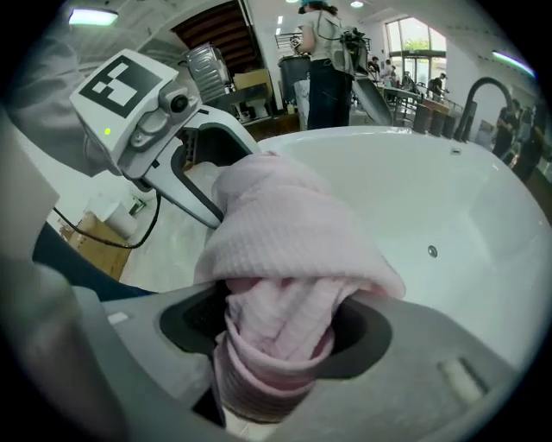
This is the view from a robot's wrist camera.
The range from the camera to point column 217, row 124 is 11.8 centimeters.
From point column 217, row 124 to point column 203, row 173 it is 195.1 centimeters.
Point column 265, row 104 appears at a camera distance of 191.8 centimeters.
